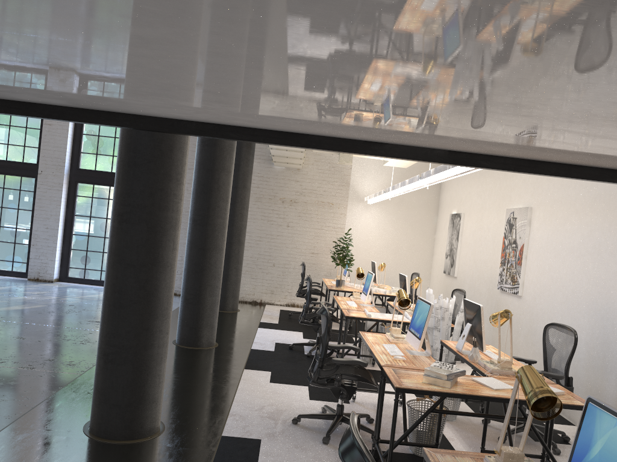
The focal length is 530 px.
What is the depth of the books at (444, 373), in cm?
384.3
